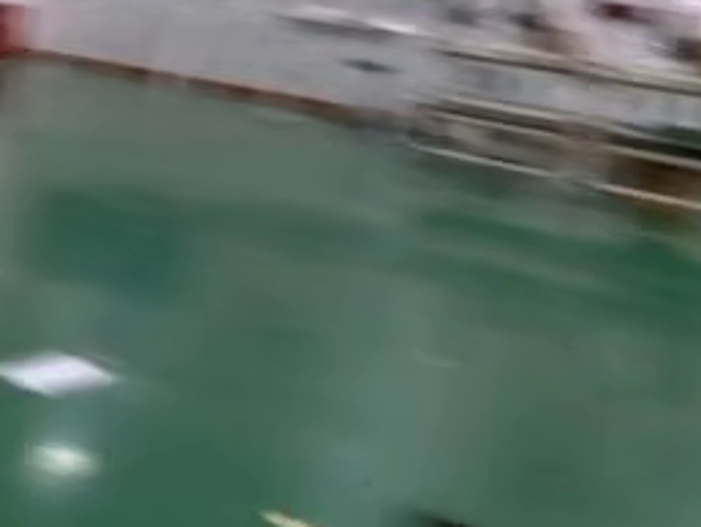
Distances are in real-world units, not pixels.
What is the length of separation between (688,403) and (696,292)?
51.87 inches

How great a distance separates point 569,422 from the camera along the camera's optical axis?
10.166 ft

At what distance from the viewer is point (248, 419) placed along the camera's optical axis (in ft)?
9.056

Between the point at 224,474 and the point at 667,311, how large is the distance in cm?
238.2

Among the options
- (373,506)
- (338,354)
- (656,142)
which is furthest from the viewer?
(656,142)

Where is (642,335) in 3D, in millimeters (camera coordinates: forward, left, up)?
(3960, -1012, -242)

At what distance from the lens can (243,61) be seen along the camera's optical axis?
6852mm

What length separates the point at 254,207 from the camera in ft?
15.637

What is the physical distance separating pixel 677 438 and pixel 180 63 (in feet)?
15.461

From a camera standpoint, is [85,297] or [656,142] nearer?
[85,297]

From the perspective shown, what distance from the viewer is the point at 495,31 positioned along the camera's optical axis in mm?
6310

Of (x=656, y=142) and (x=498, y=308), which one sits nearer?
(x=498, y=308)

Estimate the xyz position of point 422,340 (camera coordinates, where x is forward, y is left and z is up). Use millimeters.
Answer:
(3539, -221, -242)

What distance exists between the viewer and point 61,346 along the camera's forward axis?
2.968 meters

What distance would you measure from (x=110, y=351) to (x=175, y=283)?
67.7cm

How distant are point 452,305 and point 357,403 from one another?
104.1cm

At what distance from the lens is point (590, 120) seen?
20.041 ft

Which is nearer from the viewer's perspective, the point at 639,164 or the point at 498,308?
the point at 498,308

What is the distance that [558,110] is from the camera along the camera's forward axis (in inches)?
243.03

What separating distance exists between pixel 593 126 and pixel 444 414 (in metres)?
3.494

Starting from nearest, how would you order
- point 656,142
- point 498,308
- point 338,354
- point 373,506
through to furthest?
point 373,506 → point 338,354 → point 498,308 → point 656,142

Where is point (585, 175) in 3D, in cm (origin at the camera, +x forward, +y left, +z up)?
(623.3, -131.1, 51.2)

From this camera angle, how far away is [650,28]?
6122mm
